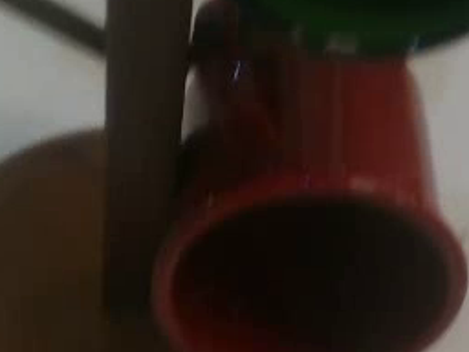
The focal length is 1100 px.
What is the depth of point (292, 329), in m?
0.393
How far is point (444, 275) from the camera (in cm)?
35.1
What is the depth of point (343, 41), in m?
0.274
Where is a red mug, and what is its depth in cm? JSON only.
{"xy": [314, 263], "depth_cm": 41.1}
